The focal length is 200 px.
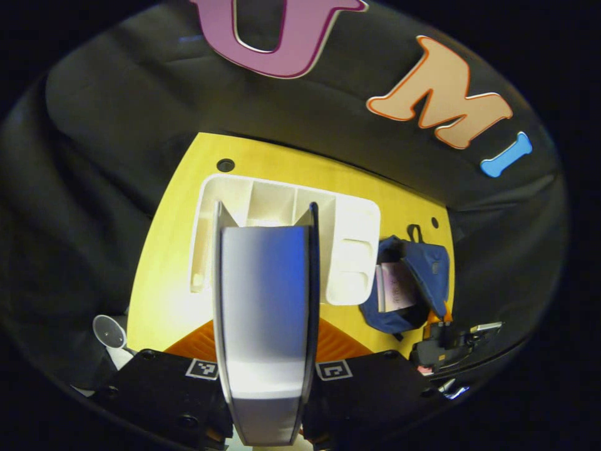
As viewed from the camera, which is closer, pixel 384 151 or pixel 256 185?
pixel 256 185

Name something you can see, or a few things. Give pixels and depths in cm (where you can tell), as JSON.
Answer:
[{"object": "bookshelf", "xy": [350, 250], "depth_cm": 39.5}, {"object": "table", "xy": [163, 282], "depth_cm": 37.4}, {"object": "schoolbag", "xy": [419, 269]}, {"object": "pale book", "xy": [394, 285], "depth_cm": 51.8}]

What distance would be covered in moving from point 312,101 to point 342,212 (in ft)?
0.91

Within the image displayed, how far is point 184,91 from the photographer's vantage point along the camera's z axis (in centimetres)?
30.3

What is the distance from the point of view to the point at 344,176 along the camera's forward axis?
0.65 m

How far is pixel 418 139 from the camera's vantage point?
1.313ft

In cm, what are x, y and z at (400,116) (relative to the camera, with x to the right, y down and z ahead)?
(22.9, -26.7, 33.7)

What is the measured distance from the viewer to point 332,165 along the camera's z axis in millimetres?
656

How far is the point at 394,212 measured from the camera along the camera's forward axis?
2.224 ft

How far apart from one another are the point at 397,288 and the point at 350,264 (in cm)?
25.9

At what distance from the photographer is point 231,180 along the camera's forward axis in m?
0.33

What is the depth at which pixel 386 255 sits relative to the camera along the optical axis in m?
0.55

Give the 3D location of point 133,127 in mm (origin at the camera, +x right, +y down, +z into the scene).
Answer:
(-416, -301, 323)

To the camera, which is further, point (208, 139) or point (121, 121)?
point (208, 139)

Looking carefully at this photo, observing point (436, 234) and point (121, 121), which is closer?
point (121, 121)

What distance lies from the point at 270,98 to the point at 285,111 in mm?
55

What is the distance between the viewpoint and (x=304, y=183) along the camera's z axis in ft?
1.94

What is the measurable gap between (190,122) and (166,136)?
0.09 m
